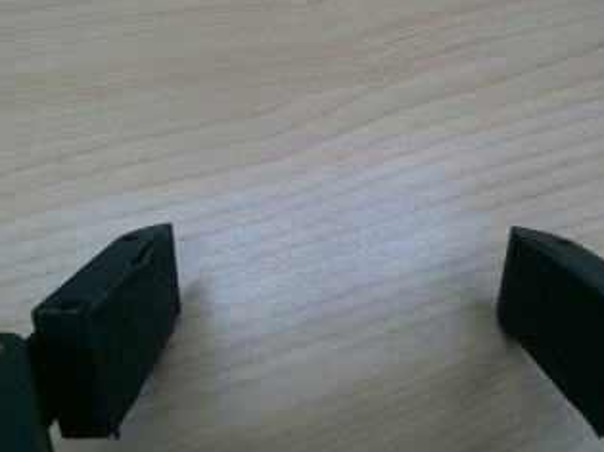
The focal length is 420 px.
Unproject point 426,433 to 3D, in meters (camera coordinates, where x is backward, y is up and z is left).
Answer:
(-0.091, -0.045, -0.027)

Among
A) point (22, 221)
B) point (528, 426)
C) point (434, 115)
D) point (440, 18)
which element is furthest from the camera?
point (440, 18)

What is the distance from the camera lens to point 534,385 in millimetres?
95

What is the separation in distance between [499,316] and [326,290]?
0.141ft

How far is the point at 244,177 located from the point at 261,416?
6.4 centimetres

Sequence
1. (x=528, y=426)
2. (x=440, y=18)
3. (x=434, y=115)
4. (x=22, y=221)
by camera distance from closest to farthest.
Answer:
(x=528, y=426) < (x=22, y=221) < (x=434, y=115) < (x=440, y=18)

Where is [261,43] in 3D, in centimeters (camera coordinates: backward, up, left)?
(-14.8, 6.5, 1.4)

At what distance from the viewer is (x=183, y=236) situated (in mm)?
112

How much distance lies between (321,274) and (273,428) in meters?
0.038

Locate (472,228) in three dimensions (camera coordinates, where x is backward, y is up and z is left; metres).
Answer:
(-0.115, -0.001, -0.047)

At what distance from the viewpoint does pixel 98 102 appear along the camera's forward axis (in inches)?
5.27

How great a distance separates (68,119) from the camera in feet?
0.427

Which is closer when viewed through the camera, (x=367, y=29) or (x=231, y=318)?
(x=231, y=318)

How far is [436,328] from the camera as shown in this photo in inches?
3.99

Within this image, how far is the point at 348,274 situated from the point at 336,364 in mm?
23

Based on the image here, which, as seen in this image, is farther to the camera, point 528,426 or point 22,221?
point 22,221

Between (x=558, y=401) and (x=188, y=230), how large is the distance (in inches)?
3.89

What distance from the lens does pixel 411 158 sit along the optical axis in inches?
4.95

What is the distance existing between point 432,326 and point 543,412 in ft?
0.097

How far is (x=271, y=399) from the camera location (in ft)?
0.307

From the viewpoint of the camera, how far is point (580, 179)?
0.123 m

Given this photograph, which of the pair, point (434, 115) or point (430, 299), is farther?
point (434, 115)

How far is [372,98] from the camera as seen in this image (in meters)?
0.136
